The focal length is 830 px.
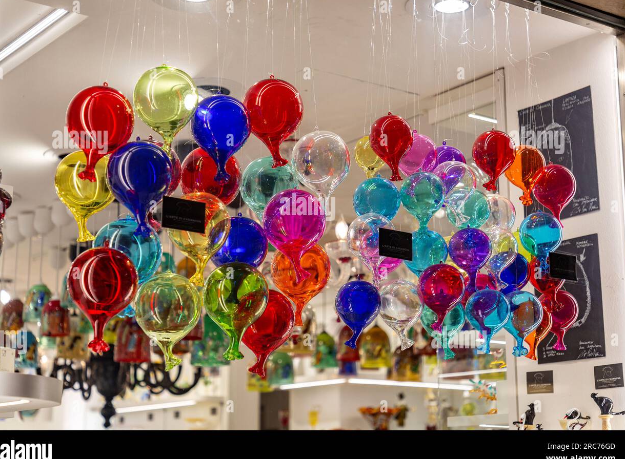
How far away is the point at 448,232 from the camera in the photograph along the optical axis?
4.43 m

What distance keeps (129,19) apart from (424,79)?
4.56 ft

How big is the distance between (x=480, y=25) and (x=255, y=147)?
1521 mm

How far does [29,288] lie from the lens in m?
5.60

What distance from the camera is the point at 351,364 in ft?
27.3

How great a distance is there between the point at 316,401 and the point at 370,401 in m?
0.57

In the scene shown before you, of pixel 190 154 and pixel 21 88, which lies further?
pixel 21 88

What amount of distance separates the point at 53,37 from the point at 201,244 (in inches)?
67.1

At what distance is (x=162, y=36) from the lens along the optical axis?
138 inches

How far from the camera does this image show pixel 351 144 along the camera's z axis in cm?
462

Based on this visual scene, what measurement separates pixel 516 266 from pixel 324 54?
1.41 meters

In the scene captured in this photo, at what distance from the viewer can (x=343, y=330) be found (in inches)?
229

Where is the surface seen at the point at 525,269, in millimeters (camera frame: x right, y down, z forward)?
(731, 138, 2842)

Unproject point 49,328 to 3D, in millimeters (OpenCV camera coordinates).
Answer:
(-1588, 600, 4986)

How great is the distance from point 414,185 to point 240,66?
1433 mm

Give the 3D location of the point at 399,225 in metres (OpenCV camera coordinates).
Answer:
(0.29, -0.01, 2.79)

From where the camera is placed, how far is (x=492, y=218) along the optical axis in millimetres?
2885

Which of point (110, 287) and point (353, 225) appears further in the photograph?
point (353, 225)

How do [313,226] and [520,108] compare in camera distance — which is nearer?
[313,226]

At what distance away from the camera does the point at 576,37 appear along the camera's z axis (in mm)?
3626

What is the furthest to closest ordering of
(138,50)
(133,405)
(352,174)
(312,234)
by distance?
1. (133,405)
2. (352,174)
3. (138,50)
4. (312,234)

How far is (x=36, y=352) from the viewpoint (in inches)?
211

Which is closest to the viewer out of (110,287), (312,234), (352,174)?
(110,287)
